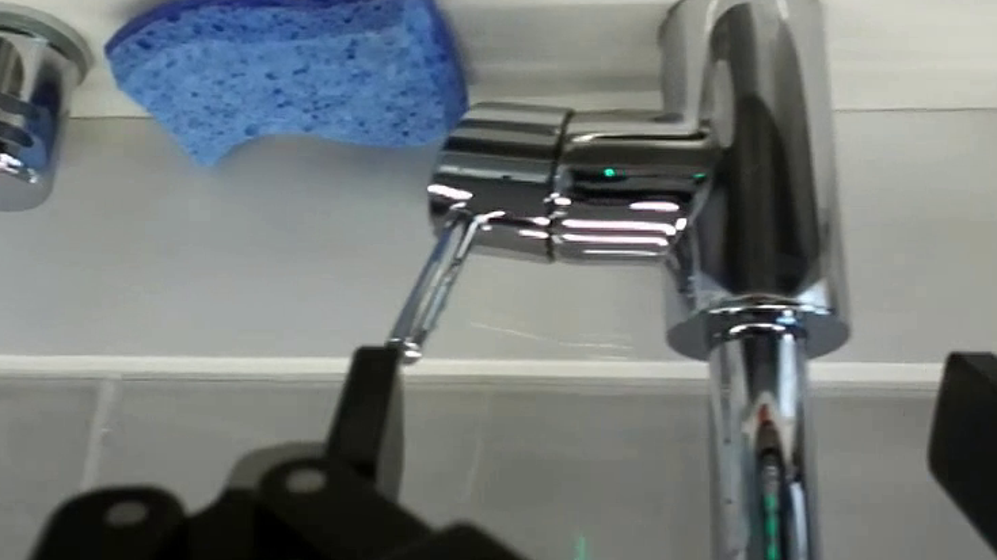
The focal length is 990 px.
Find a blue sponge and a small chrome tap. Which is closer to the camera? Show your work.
Blue sponge: at (244, 63), depth ≈ 32.9 cm
Small chrome tap: at (691, 189), depth ≈ 29.2 cm
Depths: 29.2 < 32.9
Closer to the camera: small chrome tap
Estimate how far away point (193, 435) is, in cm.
35.3
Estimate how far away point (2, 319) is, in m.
0.363
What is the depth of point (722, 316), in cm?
28.3
